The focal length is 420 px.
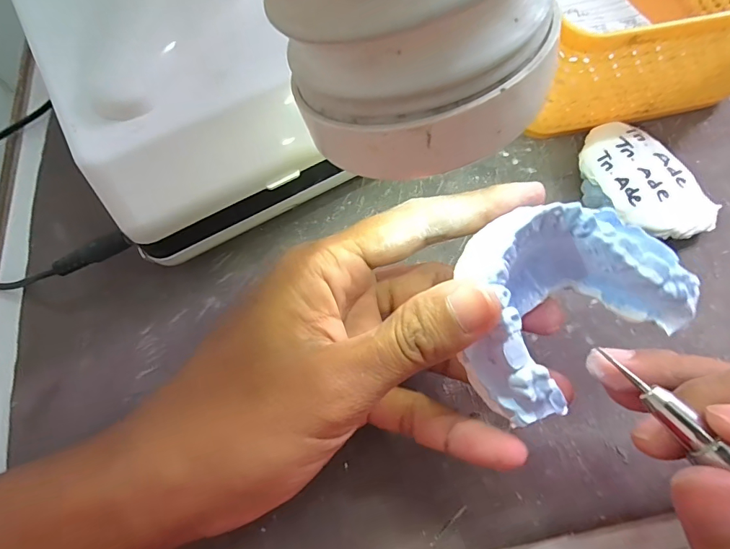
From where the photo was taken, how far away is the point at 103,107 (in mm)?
152

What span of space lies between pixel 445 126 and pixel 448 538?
155 mm

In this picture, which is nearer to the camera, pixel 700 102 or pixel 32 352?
pixel 32 352

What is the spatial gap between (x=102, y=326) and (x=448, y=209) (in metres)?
0.166

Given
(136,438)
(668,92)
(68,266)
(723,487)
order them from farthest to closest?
(668,92) > (68,266) > (136,438) > (723,487)

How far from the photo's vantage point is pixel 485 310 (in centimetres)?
11.7

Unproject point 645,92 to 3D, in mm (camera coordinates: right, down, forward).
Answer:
(139, -90, 207)

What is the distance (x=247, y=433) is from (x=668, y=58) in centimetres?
23.0

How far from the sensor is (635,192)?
7.60 inches

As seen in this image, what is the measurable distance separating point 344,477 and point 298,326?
7.8 centimetres

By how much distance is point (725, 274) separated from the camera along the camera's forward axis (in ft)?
0.652

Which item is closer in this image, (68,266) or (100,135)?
(100,135)

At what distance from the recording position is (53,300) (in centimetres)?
19.9

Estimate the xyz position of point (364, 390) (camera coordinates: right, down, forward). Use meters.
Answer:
(0.000, 0.033, 0.119)

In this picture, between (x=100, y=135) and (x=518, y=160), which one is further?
(x=518, y=160)

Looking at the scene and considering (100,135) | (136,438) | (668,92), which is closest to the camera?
(136,438)

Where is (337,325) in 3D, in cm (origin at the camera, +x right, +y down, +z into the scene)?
(-0.9, 1.7, 13.9)

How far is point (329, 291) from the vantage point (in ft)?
0.456

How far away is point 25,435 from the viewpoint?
17.9 cm

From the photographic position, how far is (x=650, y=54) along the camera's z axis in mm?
183

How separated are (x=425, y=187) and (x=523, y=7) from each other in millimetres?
140

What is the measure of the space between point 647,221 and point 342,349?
0.160 metres

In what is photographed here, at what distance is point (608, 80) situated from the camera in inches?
7.67
